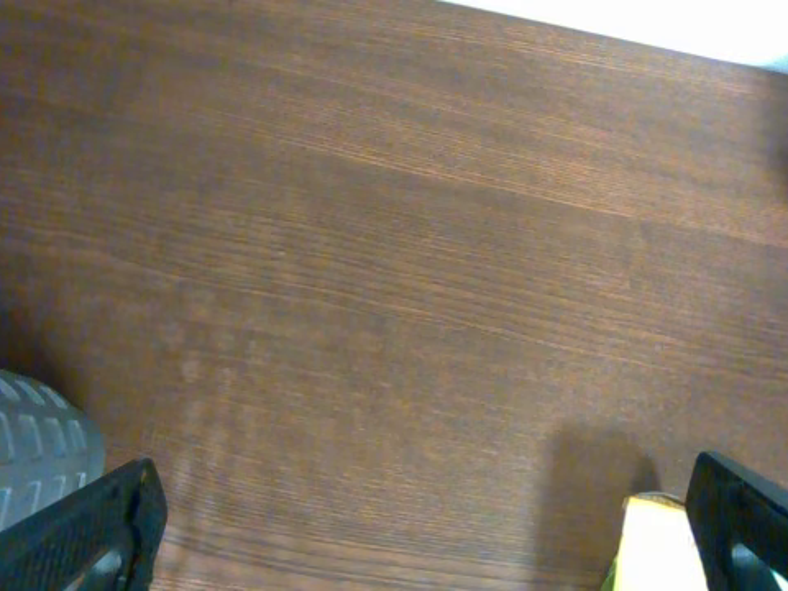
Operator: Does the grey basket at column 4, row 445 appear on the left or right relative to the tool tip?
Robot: left
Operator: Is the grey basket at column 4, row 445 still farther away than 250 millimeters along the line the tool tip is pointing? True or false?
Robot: false
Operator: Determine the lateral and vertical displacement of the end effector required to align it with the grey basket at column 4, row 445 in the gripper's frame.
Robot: left: 181 millimeters, down: 84 millimeters
